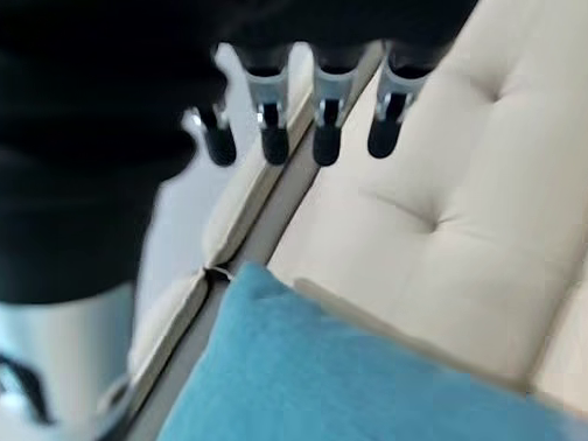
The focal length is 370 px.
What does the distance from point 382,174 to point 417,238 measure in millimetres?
101

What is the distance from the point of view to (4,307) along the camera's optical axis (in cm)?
7.5

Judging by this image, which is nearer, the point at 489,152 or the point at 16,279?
the point at 16,279

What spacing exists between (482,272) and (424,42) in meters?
0.386

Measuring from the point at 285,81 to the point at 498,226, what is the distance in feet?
1.206

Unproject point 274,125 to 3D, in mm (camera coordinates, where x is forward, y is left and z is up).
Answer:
(165, 9, 42)

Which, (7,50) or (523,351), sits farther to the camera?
(523,351)

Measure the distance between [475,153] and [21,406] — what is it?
49.9 cm

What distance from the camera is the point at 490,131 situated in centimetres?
47.2

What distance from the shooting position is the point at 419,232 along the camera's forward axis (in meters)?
0.458

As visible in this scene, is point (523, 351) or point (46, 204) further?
point (523, 351)

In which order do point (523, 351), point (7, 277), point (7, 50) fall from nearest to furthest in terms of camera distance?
point (7, 50), point (7, 277), point (523, 351)

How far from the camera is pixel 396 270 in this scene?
0.443 metres

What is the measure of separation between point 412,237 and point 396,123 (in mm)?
325

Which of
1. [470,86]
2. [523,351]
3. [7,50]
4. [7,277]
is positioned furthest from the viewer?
[470,86]

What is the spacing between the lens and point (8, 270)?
0.071 m

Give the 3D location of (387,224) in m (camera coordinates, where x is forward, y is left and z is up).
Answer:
(0.471, -0.121, -0.005)

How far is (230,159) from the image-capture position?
0.579 ft

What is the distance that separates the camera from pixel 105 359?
0.312 ft

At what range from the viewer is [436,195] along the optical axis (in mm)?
466

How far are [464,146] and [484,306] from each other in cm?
20.9

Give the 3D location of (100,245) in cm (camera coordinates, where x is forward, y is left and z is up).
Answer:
(7.6, 3.9, -0.5)

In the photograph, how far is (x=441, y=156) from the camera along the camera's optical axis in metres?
0.482
